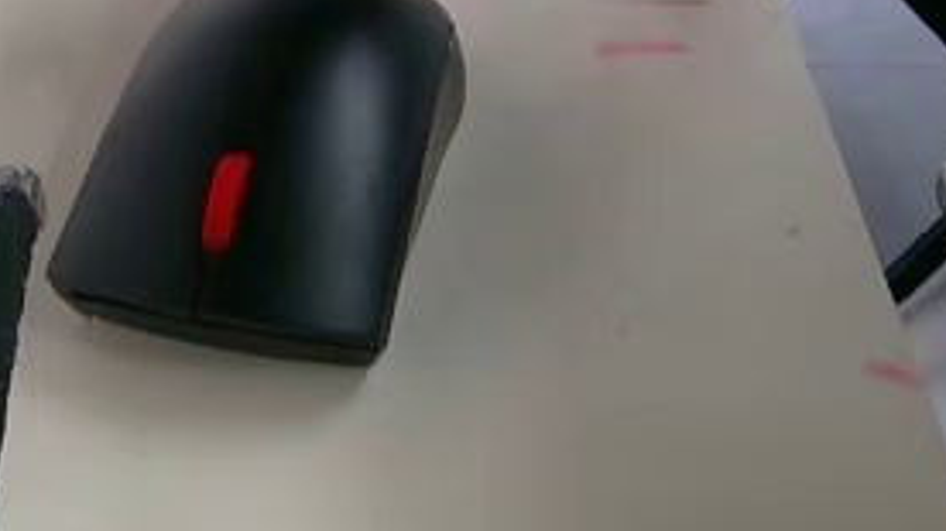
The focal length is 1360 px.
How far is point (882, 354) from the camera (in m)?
0.230
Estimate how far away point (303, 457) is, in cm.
21.4
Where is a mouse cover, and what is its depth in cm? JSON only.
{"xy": [303, 73], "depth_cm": 24.0}
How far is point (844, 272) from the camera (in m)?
0.246
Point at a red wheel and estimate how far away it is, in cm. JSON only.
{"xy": [224, 196], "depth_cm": 22.2}
